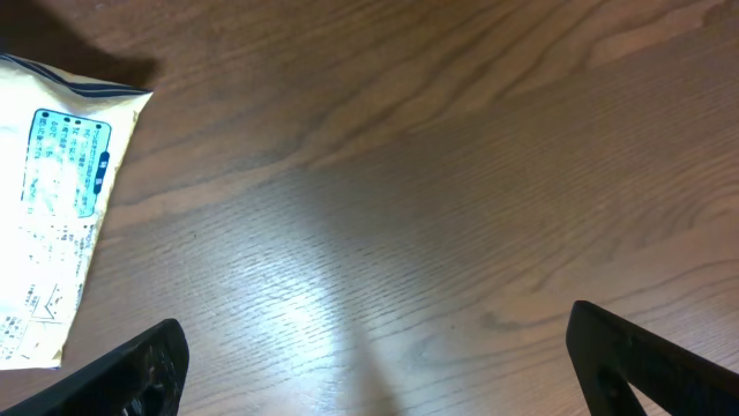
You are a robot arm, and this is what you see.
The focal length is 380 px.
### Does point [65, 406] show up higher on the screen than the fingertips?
no

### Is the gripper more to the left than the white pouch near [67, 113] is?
no

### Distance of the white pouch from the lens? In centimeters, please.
about 20 cm

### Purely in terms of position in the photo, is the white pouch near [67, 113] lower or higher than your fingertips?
higher

